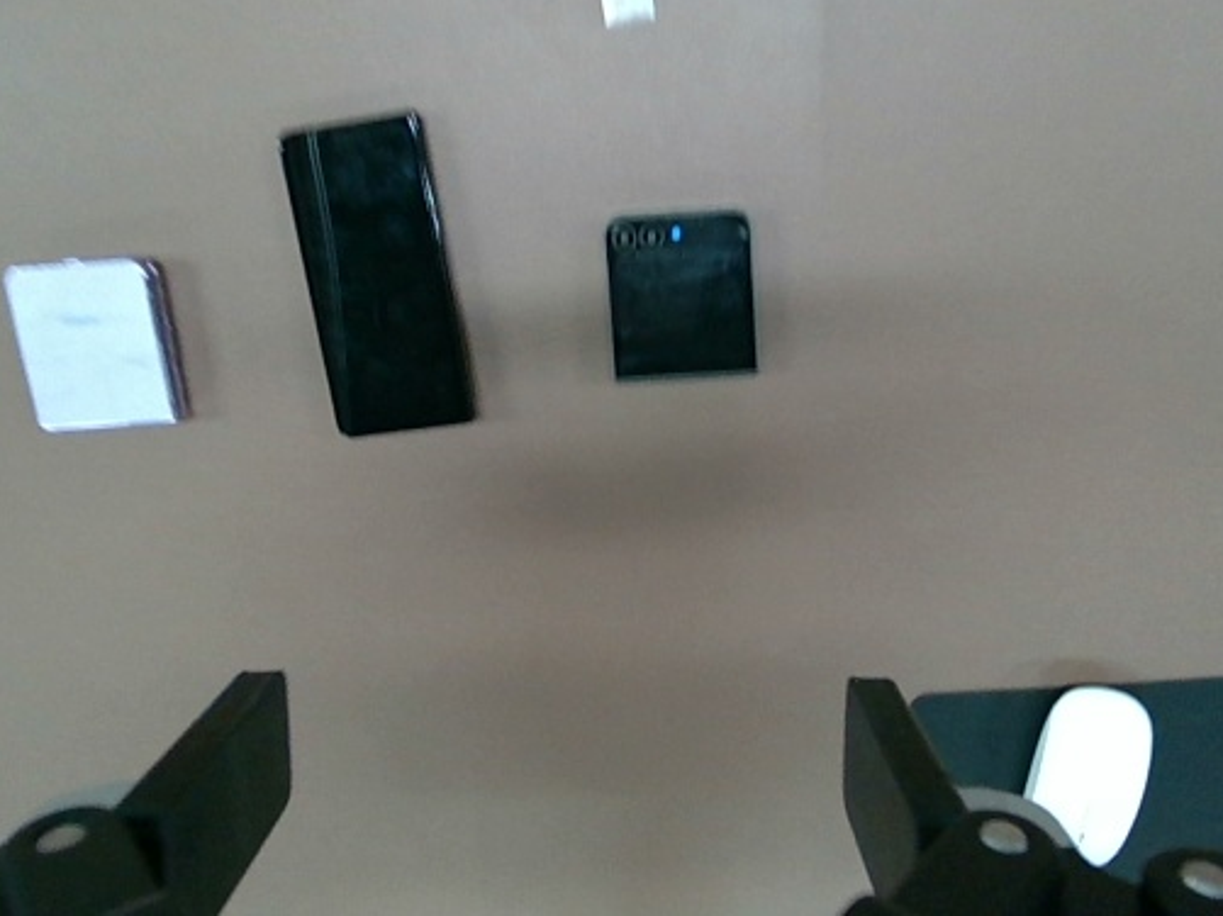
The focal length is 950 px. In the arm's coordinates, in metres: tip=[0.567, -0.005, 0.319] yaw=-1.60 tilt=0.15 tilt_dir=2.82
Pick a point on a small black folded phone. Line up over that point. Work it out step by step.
Small black folded phone: at (680, 291)
Where the gripper would land: (634, 323)
Gap right in the picture: about 0.024 m
Gap up in the picture: about 0.016 m
Picture right, in the arm's axes = (cos(yaw), sin(yaw)) = (cos(-1.60), sin(-1.60)) = (-0.029, -1.000)
Picture up, in the arm's axes = (-sin(yaw), cos(yaw)) = (1.000, -0.029)
Move = gap right * picture right + gap up * picture up = 0.024 * (-0.029, -1.000) + 0.016 * (1.000, -0.029) = (0.015, -0.024) m
New position = tip + move = (0.567, -0.005) + (0.015, -0.024) = (0.582, -0.029) m
Length of the move = sqrt(0.015^2 + (-0.024)^2) = 0.028 m
Lined up before the move (within 0.02 m)? 0.028 >= 0.02, so no
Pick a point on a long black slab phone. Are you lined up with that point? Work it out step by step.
Long black slab phone: at (376, 271)
Where the gripper would land: (634, 323)
Gap right in the picture: about -0.129 m
Gap up in the picture: about 0.027 m
Picture right, in the arm's axes = (cos(yaw), sin(yaw)) = (cos(-1.60), sin(-1.60)) = (-0.029, -1.000)
Picture up, in the arm's axes = (-sin(yaw), cos(yaw)) = (1.000, -0.029)
Move = gap right * picture right + gap up * picture up = -0.129 * (-0.029, -1.000) + 0.027 * (1.000, -0.029) = (0.031, 0.128) m
New position = tip + move = (0.567, -0.005) + (0.031, 0.128) = (0.598, 0.123) m
Length of the move = sqrt(0.031^2 + 0.128^2) = 0.132 m
Lined up (within 0.02 m)? 0.132 >= 0.02, so no
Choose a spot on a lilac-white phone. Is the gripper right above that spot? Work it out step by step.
Lilac-white phone: at (88, 342)
Where the gripper would land: (634, 323)
Gap right in the picture: about -0.279 m
Gap up in the picture: about -0.006 m
Picture right, in the arm's axes = (cos(yaw), sin(yaw)) = (cos(-1.60), sin(-1.60)) = (-0.029, -1.000)
Picture up, in the arm's axes = (-sin(yaw), cos(yaw)) = (1.000, -0.029)
Move = gap right * picture right + gap up * picture up = -0.279 * (-0.029, -1.000) + (-0.006) * (1.000, -0.029) = (0.002, 0.279) m
New position = tip + move = (0.567, -0.005) + (0.002, 0.279) = (0.569, 0.274) m
Length of the move = sqrt(0.002^2 + 0.279^2) = 0.279 m
Lined up (within 0.02 m)? 0.279 >= 0.02, so no
